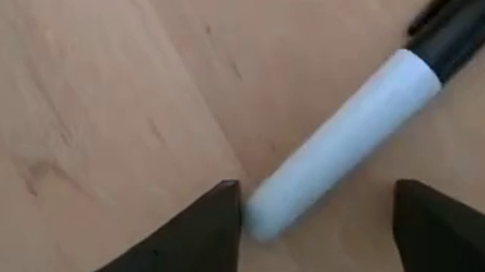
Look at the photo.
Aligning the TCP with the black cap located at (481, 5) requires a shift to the right.
